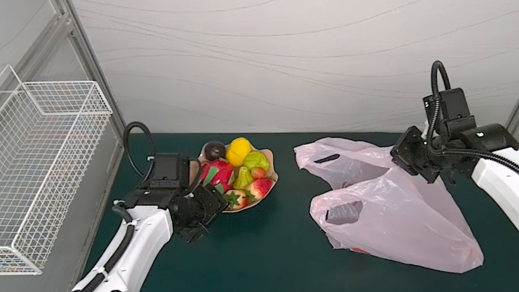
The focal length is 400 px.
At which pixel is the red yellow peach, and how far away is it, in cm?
(262, 185), 103.0 cm
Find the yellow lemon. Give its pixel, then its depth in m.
(239, 149), 1.096 m
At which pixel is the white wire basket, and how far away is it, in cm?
(41, 137), 78.9 cm
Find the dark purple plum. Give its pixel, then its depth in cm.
(214, 150), 109.1 cm
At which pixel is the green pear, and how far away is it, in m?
(243, 181), 1.044 m
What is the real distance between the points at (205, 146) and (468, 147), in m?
0.738
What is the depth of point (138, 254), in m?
0.522
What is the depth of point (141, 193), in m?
0.637
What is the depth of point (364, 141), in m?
1.006
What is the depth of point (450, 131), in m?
0.646
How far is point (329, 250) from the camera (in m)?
0.968
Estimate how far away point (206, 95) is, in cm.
117.3
